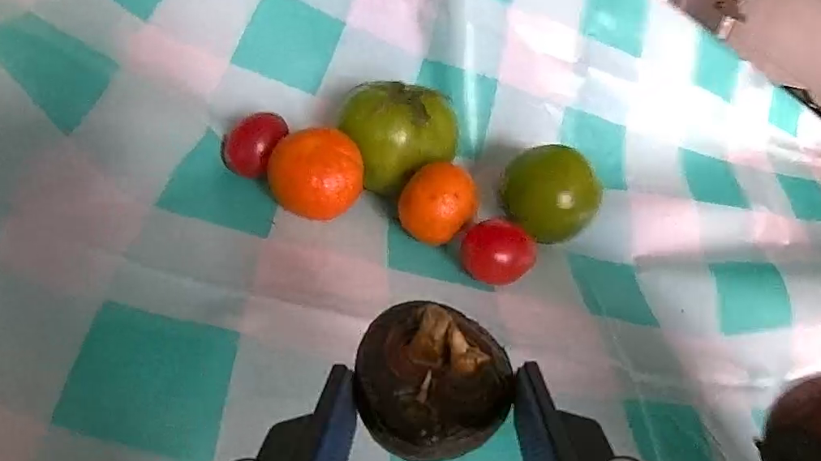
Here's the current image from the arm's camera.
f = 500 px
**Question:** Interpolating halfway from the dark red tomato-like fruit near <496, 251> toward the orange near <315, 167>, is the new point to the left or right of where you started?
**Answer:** left

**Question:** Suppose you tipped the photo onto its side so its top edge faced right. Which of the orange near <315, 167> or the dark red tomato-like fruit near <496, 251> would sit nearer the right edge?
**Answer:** the orange

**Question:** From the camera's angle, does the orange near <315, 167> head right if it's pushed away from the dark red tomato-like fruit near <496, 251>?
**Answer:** no

